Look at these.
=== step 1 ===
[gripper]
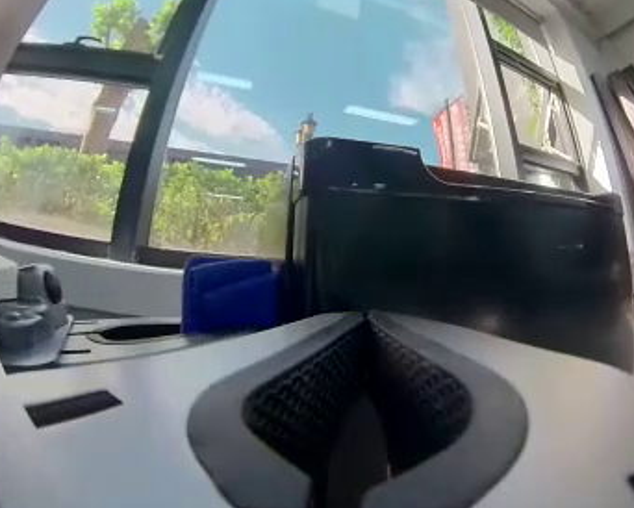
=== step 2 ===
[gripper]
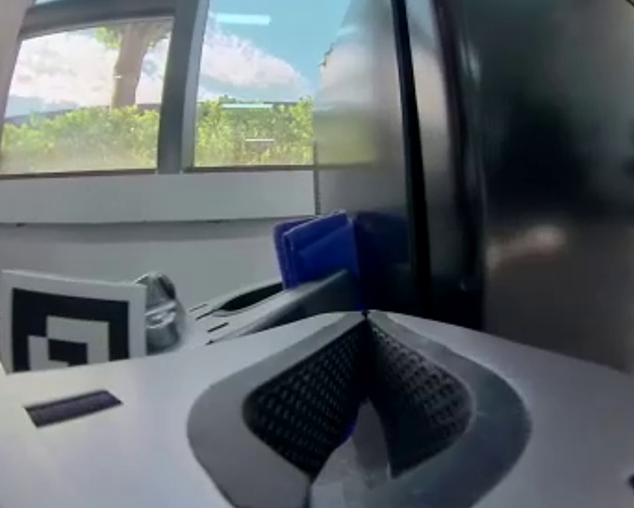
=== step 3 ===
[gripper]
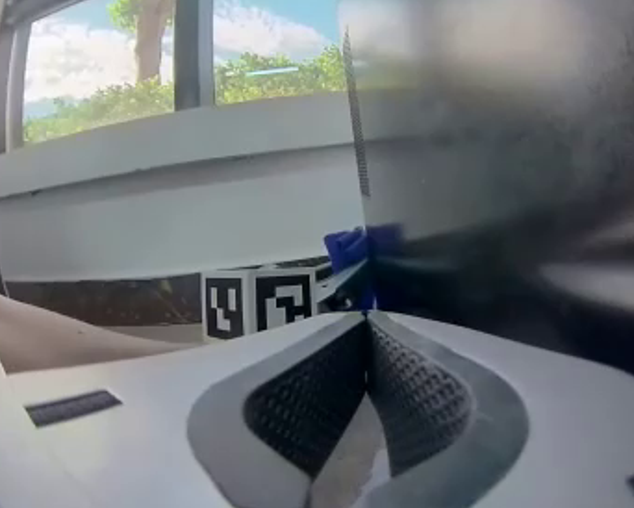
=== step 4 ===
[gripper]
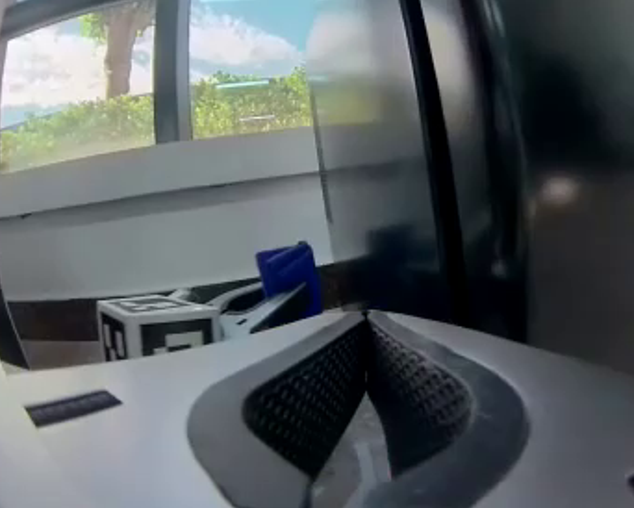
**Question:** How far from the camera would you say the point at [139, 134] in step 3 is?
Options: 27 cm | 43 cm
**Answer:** 43 cm

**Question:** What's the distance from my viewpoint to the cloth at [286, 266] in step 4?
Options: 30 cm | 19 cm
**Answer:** 30 cm

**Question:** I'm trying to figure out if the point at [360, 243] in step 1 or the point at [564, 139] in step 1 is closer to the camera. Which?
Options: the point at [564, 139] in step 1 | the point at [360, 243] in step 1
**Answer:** the point at [360, 243] in step 1

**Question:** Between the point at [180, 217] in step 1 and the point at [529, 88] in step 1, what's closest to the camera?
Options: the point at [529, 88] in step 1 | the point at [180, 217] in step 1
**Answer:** the point at [180, 217] in step 1

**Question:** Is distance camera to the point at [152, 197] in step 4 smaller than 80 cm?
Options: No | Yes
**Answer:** Yes

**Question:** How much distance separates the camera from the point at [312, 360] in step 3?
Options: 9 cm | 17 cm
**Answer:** 9 cm

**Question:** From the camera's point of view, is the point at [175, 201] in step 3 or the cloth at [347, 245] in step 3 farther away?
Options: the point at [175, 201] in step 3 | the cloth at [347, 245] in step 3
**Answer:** the point at [175, 201] in step 3

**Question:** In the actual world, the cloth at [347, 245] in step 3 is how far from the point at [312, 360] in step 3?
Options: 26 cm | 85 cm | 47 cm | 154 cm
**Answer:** 26 cm

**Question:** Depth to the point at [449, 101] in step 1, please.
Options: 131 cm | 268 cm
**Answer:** 131 cm

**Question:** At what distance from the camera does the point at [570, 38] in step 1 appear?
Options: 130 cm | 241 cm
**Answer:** 130 cm

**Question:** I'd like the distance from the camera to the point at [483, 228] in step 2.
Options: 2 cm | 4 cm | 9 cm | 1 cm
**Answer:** 9 cm

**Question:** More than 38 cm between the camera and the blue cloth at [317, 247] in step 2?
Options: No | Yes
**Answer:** No

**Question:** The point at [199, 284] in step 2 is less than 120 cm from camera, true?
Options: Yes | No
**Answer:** Yes

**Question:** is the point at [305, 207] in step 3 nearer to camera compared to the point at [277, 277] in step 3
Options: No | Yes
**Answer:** No

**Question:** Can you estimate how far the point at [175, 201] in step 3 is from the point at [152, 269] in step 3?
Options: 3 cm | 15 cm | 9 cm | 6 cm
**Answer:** 15 cm

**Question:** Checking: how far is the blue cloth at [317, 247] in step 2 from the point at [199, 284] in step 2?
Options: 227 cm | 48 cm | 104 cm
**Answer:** 48 cm

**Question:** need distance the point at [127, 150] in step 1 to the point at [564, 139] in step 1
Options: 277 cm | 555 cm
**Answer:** 277 cm

